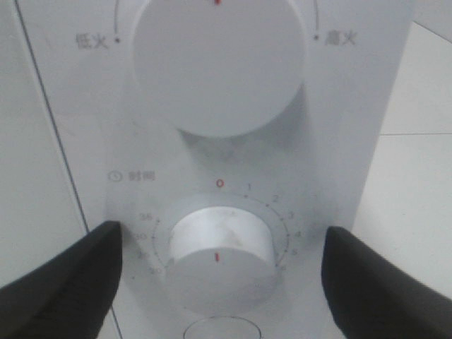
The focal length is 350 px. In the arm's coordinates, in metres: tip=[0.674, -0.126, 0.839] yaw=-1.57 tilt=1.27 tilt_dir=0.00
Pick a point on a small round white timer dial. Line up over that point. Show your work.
Small round white timer dial: at (217, 258)
Spot straight below the gripper: (226, 248)
Error right in the image ~ -0.003 m
Error up in the image ~ -0.010 m
Image right, in the arm's axes = (cos(yaw), sin(yaw)) = (cos(-1.57), sin(-1.57)) = (0.001, -1.000)
Image up, in the arm's axes = (-sin(yaw), cos(yaw)) = (1.000, 0.001)
Move = error right * image right + error up * image up = -0.003 * (0.001, -1.000) + (-0.010) * (1.000, 0.001) = (-0.010, 0.003) m
Goal = tip + move = (0.674, -0.126) + (-0.010, 0.003) = (0.664, -0.123) m
Length of the move = sqrt((-0.010)**2 + 0.003**2) = 0.010 m
Lined up before the move (within 0.02 m)? 0.010 < 0.02, so yes
